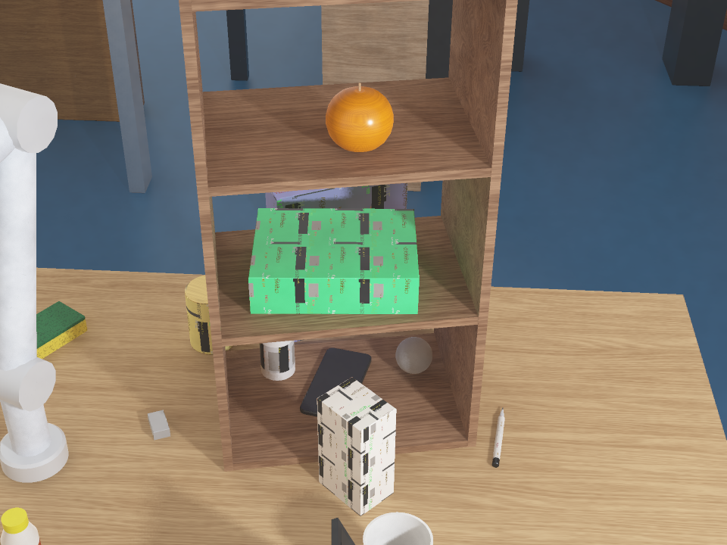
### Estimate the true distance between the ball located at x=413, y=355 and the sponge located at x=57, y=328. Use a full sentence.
The estimated distance from the sponge located at x=57, y=328 to the ball located at x=413, y=355 is 1.9ft.

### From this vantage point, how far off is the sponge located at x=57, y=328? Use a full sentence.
Seen from the camera, the sponge located at x=57, y=328 lies at a depth of 5.7ft.

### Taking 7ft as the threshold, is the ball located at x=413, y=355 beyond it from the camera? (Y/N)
N

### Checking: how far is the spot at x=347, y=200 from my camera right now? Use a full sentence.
The distance from the camera to the spot at x=347, y=200 is 5.4ft.

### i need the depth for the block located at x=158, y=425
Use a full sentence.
The block located at x=158, y=425 is at a depth of 5.2ft.

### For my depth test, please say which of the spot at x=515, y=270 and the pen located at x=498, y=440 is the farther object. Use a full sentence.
Of the spot at x=515, y=270 and the pen located at x=498, y=440, the more distant from the viewpoint is the spot at x=515, y=270.

